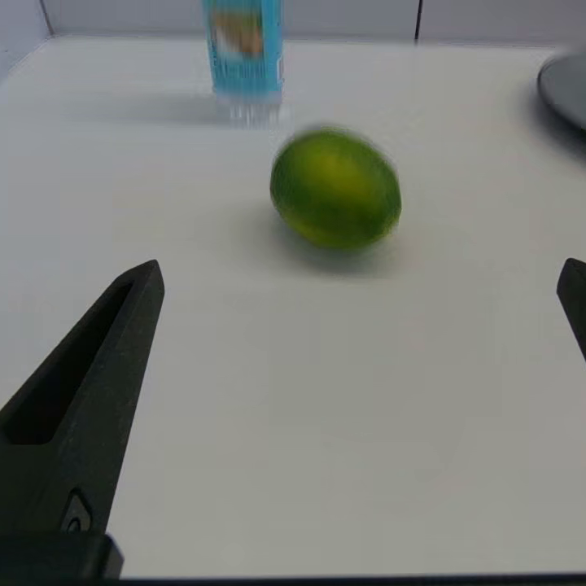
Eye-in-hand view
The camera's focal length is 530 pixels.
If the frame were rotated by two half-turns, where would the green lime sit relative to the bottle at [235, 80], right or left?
right
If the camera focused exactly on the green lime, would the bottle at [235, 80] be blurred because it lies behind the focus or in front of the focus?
behind the focus
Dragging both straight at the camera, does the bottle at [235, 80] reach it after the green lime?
yes
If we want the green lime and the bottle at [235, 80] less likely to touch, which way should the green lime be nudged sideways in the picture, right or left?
right
